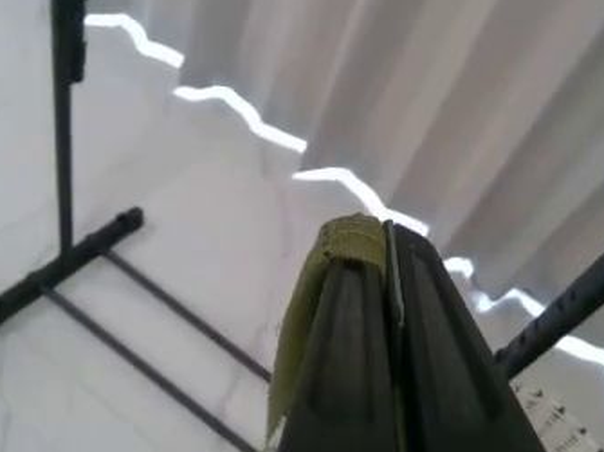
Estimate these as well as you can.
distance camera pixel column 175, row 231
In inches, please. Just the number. 52.1
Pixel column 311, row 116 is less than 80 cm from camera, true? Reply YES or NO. NO
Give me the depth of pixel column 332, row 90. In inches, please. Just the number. 56.1
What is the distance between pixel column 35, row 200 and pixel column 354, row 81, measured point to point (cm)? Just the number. 75.9
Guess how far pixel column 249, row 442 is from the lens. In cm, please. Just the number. 105.0
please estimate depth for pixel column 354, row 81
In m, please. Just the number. 1.403
